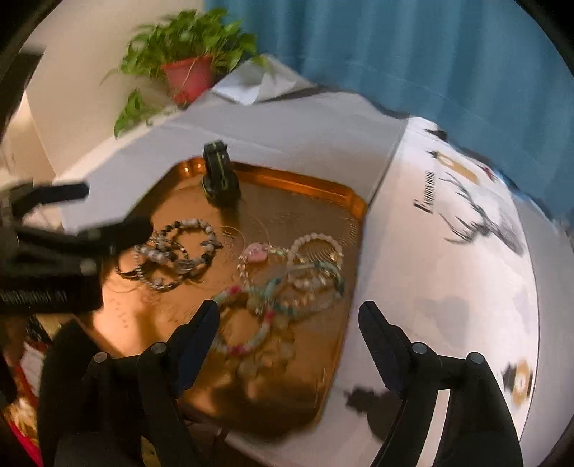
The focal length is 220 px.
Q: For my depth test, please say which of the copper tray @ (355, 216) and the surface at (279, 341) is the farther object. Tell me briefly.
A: Probably the copper tray @ (355, 216).
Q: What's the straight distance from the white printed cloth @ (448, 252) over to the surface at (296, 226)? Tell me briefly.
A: Roughly 177 mm.
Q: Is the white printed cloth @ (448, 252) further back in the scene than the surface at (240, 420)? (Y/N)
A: Y.
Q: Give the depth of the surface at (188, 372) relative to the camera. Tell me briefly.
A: Close to 69 mm.
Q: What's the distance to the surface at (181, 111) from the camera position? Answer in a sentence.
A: That's 459 mm.
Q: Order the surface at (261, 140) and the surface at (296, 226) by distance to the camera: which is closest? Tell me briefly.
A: Looks like the surface at (296, 226).
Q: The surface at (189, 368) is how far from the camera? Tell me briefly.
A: Looks like 71 mm.
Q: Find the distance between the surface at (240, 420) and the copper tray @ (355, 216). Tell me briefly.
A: Looks like 215 mm.
